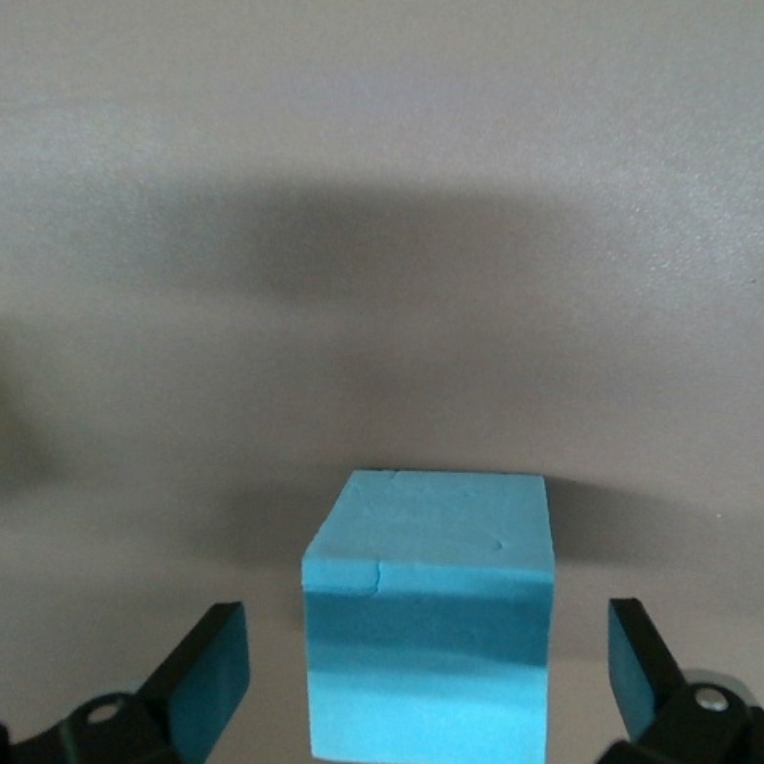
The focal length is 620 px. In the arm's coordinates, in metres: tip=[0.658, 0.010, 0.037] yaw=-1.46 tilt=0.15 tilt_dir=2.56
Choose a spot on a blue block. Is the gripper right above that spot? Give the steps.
Blue block: at (428, 565)
Spot straight below the gripper: (429, 608)
Gap right in the picture ≈ 0.002 m
Gap up in the picture ≈ 0.021 m
Picture right, in the arm's axes = (cos(yaw), sin(yaw)) = (cos(-1.46), sin(-1.46)) = (0.111, -0.994)
Picture up, in the arm's axes = (-sin(yaw), cos(yaw)) = (0.994, 0.111)
Move = gap right × picture right + gap up × picture up = 0.002 × (0.111, -0.994) + 0.021 × (0.994, 0.111) = (0.021, 0.000) m
New position = tip + move = (0.658, 0.010) + (0.021, 0.000) = (0.679, 0.010) m
Length of the move = √(0.021² + 0.000²) = 0.021 m
Lined up (within 0.02 m)? 0.021 ≥ 0.02, so no
